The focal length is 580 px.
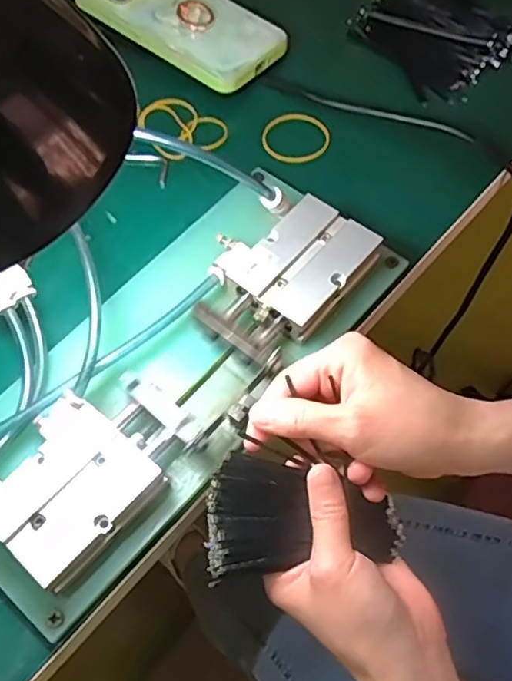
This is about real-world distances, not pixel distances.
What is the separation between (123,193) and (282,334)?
6.15 inches

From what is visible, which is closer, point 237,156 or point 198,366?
point 198,366

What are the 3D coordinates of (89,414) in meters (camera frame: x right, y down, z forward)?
(-0.084, 0.039, 0.290)

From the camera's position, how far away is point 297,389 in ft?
0.964

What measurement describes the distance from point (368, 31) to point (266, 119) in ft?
0.374

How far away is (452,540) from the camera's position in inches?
18.92

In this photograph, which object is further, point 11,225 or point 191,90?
point 191,90

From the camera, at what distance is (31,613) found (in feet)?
0.853

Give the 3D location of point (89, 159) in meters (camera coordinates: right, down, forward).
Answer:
(-0.056, -0.060, 0.206)

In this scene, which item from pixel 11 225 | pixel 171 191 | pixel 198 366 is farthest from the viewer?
pixel 171 191

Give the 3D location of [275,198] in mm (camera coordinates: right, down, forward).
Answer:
(11, -78, 341)

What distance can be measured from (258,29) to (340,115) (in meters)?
0.091

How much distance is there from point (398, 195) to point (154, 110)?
0.601ft

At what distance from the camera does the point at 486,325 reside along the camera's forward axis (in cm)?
123.4

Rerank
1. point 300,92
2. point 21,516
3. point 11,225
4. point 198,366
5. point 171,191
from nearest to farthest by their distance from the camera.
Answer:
point 11,225, point 21,516, point 198,366, point 171,191, point 300,92

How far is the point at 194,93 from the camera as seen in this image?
0.440 m

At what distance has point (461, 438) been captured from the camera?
27.4cm

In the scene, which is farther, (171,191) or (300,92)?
(300,92)

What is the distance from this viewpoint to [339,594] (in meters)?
0.253

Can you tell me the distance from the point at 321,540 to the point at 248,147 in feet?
0.891

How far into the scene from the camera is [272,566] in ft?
0.922

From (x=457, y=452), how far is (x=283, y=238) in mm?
152

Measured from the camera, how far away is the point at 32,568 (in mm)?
252
